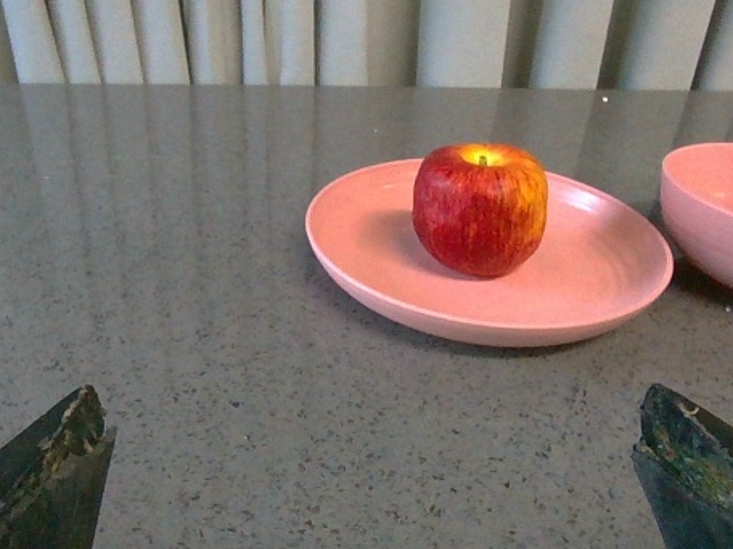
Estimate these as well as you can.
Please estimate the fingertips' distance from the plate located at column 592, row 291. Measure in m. 0.275 m
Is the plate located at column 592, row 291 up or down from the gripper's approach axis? down
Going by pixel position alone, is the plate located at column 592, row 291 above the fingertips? yes
